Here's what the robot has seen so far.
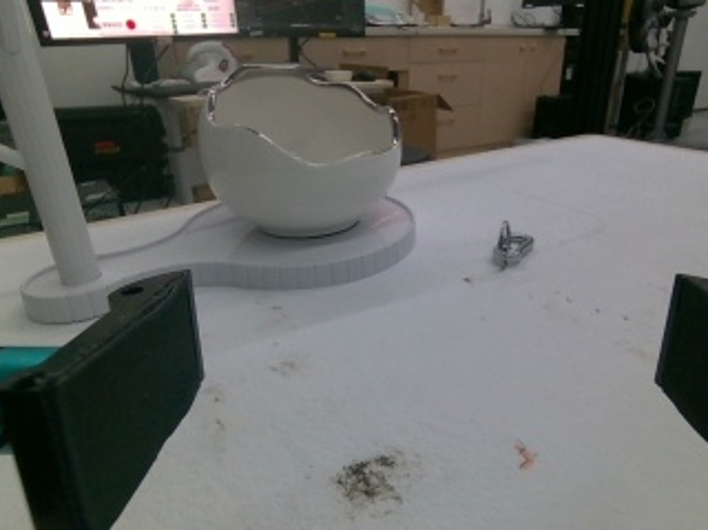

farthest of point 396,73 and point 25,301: point 396,73
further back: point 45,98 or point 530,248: point 530,248
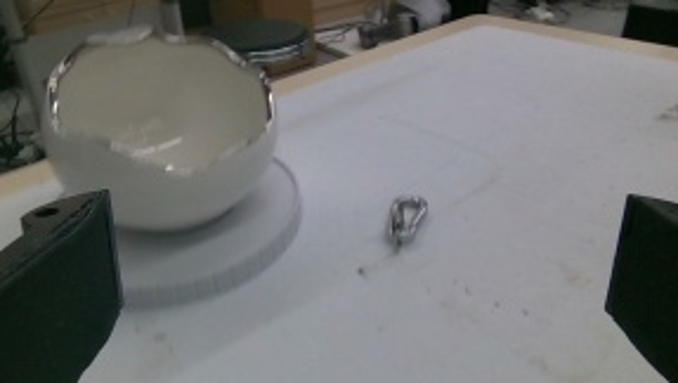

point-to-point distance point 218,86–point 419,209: 15.6 centimeters
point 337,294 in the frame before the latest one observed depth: 27.9 centimeters
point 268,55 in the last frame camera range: 130.3 centimeters
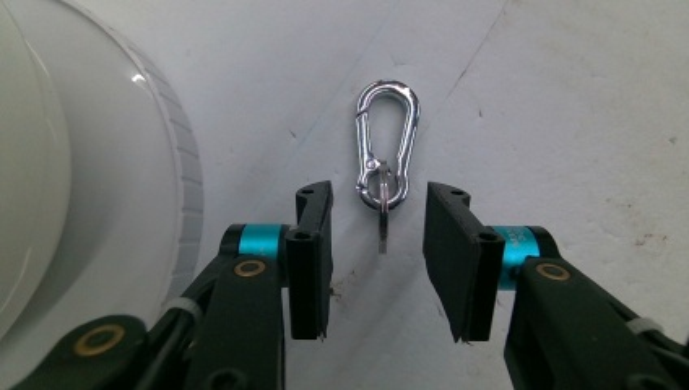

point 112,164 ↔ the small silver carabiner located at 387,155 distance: 9.2 centimeters
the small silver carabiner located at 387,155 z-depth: 12.9 centimeters
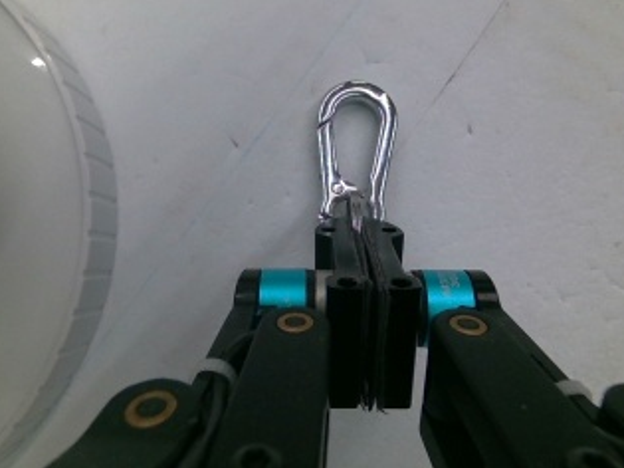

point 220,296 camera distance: 12.0 centimeters
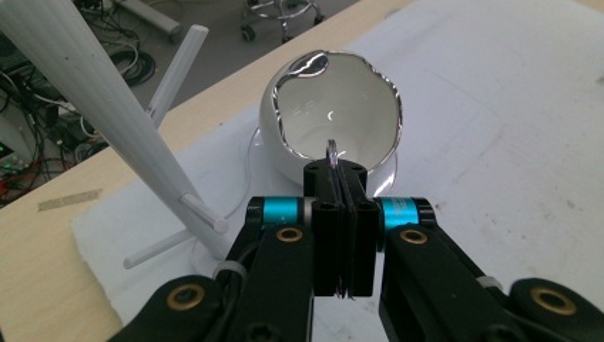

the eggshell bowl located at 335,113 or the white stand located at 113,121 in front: the white stand
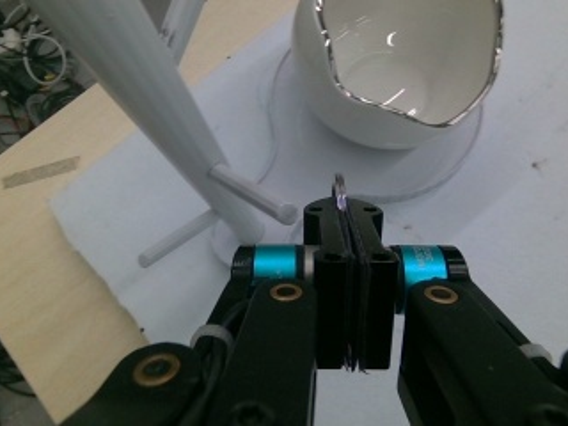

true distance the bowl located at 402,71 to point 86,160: 27.2 centimeters
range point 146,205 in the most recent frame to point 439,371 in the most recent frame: 27.6 centimeters
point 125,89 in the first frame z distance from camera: 154.5 centimeters
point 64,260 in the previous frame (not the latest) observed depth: 30.9 centimeters
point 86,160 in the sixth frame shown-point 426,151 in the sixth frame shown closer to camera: point 426,151 in the sixth frame shown
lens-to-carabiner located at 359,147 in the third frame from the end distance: 12.6 centimeters
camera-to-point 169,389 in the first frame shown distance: 7.6 centimeters
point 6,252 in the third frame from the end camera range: 10.5 centimeters
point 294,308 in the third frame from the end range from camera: 7.8 centimeters
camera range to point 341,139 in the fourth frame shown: 12.6 centimeters
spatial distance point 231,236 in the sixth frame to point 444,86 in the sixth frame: 19.3 centimeters
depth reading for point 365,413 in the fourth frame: 12.0 centimeters
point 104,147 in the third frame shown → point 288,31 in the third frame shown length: 7.6 centimeters
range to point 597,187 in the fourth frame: 13.0 centimeters
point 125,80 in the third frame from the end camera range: 12.3 centimeters
